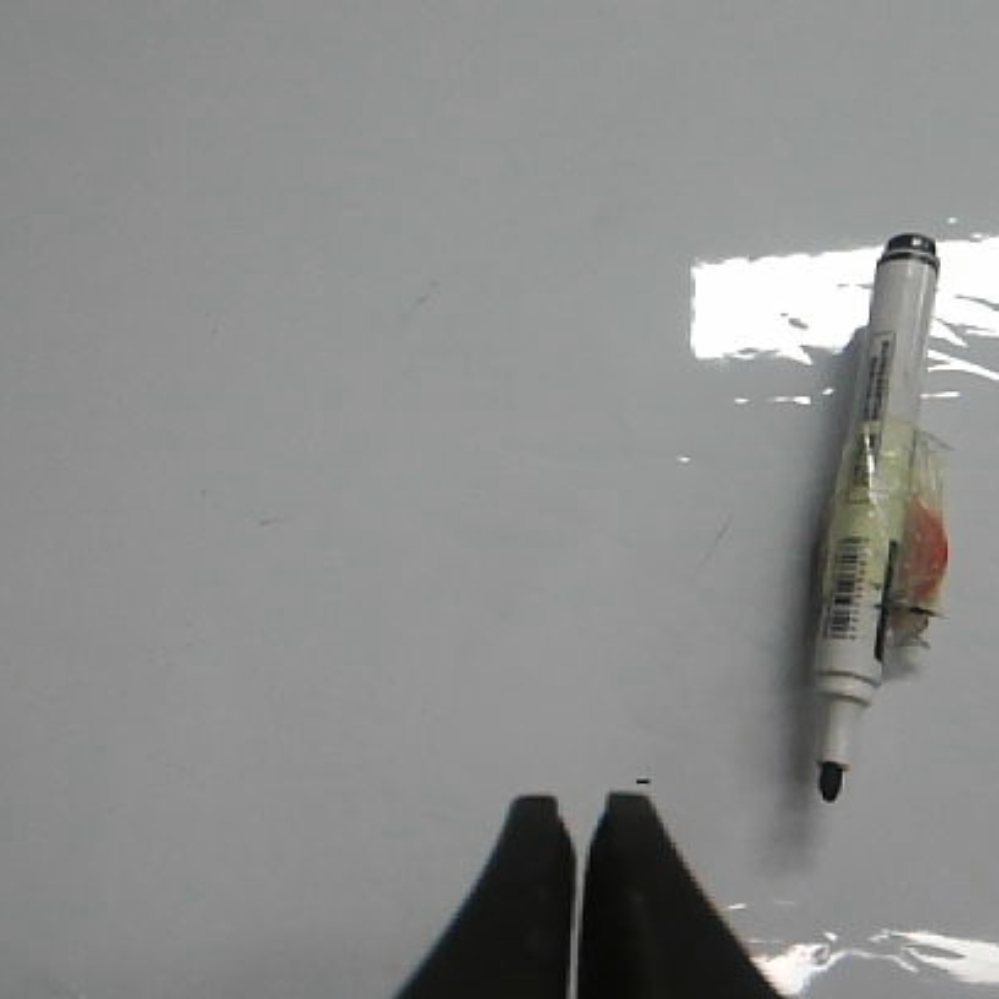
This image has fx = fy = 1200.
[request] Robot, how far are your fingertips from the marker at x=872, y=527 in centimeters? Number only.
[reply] 17.0
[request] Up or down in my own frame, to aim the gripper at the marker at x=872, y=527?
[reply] down
